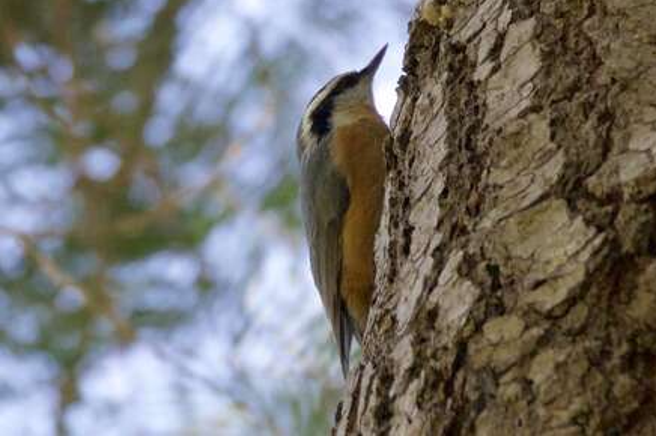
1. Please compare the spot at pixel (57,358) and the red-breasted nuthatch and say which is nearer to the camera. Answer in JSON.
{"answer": "red-breasted nuthatch"}
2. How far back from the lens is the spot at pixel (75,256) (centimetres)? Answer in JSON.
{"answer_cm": 83.2}
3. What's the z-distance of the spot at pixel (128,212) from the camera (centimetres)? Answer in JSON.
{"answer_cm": 83.7}
